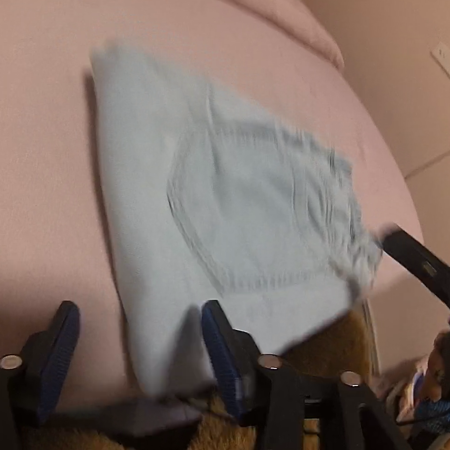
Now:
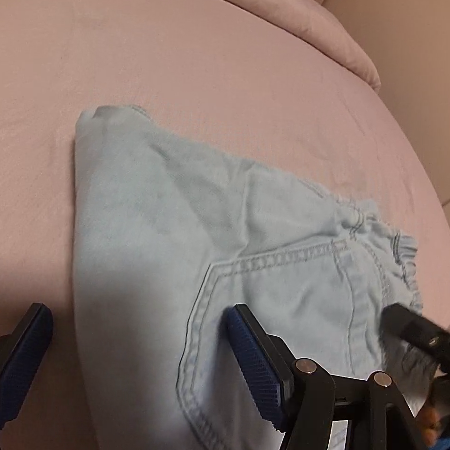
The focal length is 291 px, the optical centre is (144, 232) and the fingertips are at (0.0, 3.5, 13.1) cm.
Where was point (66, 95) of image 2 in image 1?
[73, 50]
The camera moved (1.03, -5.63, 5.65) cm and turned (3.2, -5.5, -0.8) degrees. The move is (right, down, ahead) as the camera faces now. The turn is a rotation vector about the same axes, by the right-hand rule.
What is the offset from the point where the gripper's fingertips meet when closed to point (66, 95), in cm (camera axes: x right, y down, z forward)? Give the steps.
Match in image 1: (73, 50)
Lens distortion: too large to triangulate
Depth by eye: about 15.7 cm
Right of the camera: about -4.7 cm
Down from the camera: about -8.3 cm
Offset = (right, down, depth) - fingertips = (-4.7, -8.3, 15.7) - (0.0, 3.5, 13.1) = (-4.7, -11.8, 2.6) cm
Between the fingers? no
